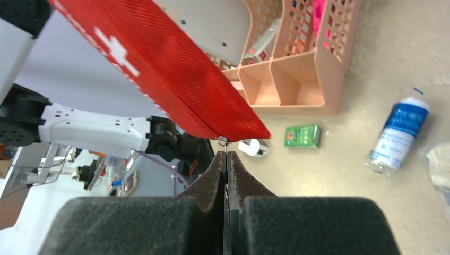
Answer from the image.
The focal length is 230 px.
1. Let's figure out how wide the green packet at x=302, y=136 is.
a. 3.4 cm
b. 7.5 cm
a. 3.4 cm
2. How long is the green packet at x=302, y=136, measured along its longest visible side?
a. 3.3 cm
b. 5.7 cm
b. 5.7 cm
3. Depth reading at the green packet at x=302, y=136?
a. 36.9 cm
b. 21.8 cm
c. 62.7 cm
a. 36.9 cm
